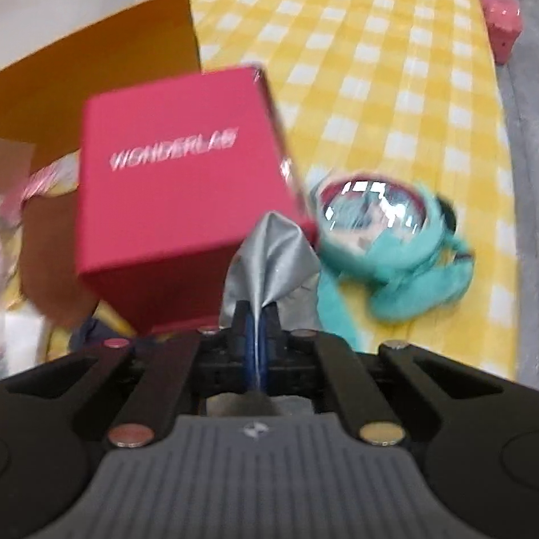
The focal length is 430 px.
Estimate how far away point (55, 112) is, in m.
0.322
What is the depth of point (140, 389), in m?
0.075
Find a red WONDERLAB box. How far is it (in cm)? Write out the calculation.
Pixel: (183, 162)
Edges: (77, 226), (292, 178)
Span in the image = √((292 − 77)² + (226 − 178)²) = 220 px
True span ≈ 10.5 cm
Distance = focal length × true span ÷ span in the image = 430 × 10.5 ÷ 220 = 20.5 cm
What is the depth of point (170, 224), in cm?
18.9
